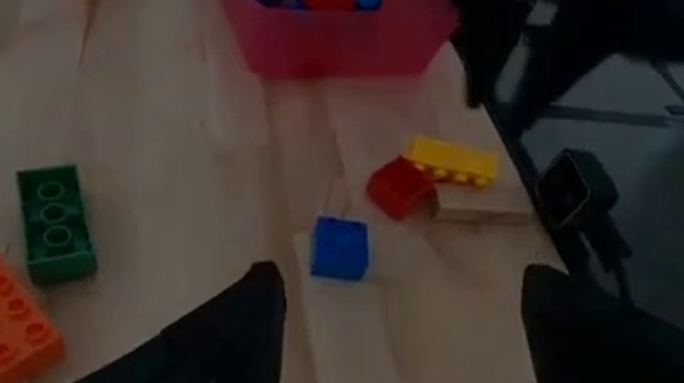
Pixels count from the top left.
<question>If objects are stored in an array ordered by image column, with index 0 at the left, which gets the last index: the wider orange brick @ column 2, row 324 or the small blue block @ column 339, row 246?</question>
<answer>the small blue block</answer>
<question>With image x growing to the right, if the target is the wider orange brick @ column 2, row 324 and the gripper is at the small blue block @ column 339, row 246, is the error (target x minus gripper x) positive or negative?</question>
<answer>negative</answer>
